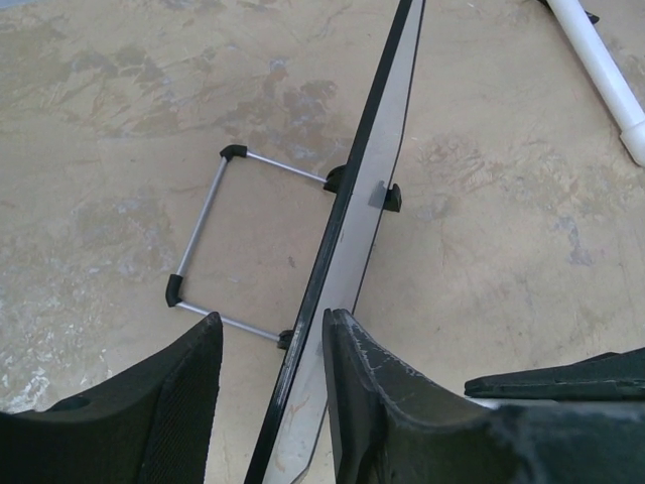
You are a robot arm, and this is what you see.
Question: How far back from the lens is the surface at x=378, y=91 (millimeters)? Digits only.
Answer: 189

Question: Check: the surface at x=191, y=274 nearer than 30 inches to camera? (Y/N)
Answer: Y

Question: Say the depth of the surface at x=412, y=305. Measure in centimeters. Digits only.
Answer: 40

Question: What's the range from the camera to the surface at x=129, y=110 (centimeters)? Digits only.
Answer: 39

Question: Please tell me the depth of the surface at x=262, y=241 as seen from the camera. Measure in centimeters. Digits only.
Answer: 38

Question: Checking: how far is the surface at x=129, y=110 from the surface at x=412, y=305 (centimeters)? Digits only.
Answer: 31

